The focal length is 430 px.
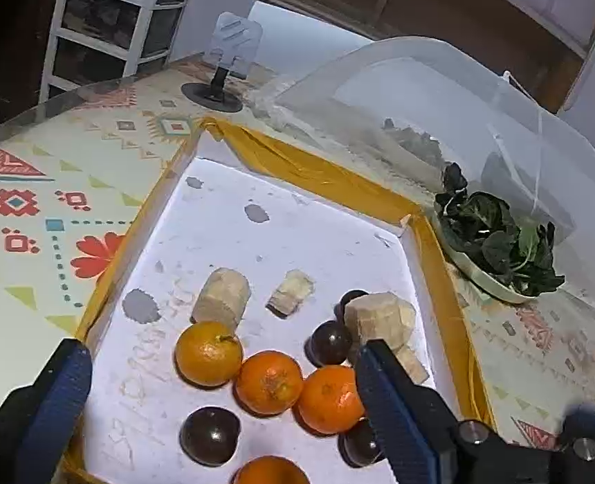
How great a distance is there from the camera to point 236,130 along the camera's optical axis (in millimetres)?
369

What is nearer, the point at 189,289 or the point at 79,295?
the point at 79,295

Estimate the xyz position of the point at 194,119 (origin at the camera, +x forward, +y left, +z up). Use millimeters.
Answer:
(443, 111, 135)

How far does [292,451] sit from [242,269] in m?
0.13

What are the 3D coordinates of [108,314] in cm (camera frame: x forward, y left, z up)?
(20.7, 9.9, -3.9)

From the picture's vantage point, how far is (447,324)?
0.31 meters

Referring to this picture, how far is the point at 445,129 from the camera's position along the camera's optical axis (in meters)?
0.63

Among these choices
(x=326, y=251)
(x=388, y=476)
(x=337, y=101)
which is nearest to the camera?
(x=388, y=476)

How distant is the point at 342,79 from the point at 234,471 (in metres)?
0.50

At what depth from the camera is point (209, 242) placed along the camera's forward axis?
11.60 inches

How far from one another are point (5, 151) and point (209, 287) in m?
0.21

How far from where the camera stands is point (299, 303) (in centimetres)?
26.6

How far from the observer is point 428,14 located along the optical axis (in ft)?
4.49

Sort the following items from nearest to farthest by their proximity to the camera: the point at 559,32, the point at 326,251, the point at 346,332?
the point at 346,332 < the point at 326,251 < the point at 559,32

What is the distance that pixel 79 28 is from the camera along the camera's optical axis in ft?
4.05

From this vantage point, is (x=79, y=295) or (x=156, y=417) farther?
(x=79, y=295)

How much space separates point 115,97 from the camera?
412mm

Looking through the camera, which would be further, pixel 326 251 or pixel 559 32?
pixel 559 32

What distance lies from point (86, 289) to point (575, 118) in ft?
5.65

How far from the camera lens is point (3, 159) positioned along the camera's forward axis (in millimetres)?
264

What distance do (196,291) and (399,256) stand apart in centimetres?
21.6

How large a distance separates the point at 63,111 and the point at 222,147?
160 mm

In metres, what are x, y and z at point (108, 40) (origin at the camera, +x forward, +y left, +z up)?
(1.250, 0.631, 0.706)
